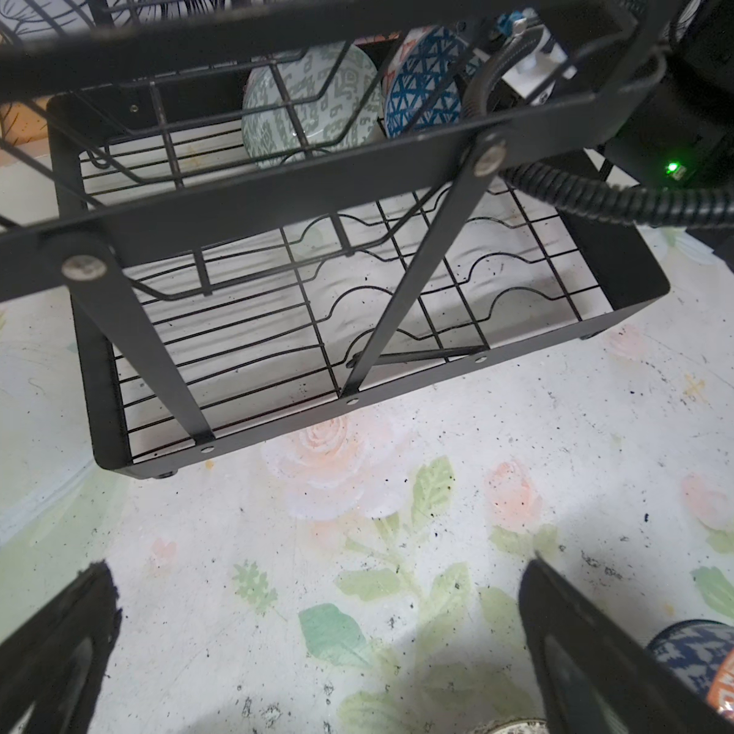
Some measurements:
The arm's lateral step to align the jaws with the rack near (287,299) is 2cm to the left.
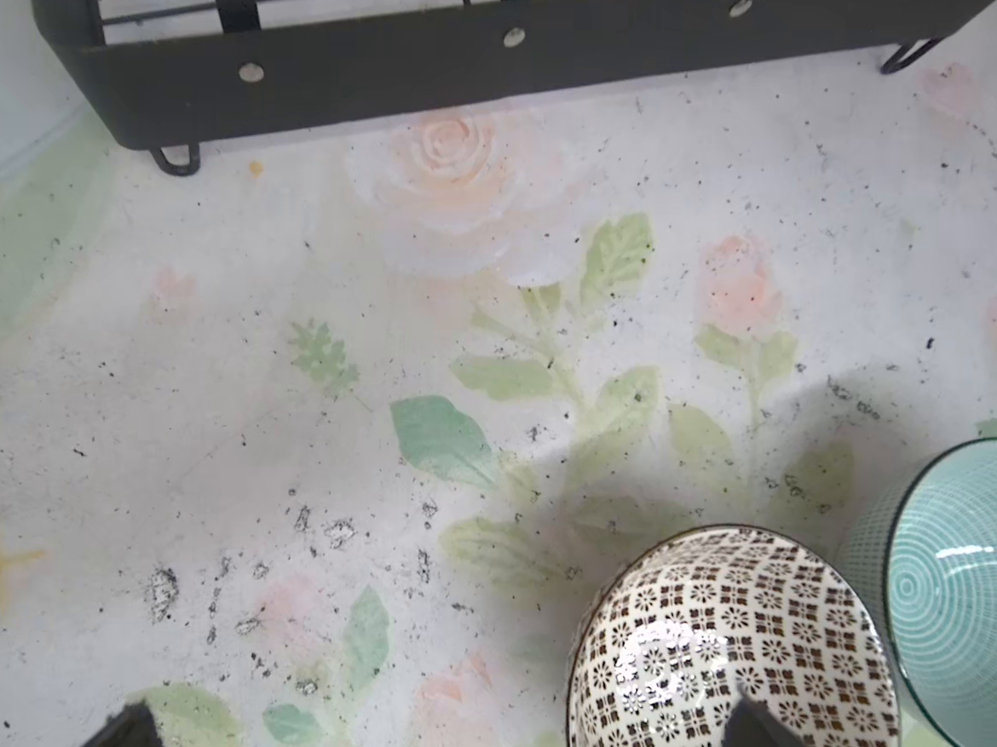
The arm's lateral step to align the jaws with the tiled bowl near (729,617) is 12cm to the right.
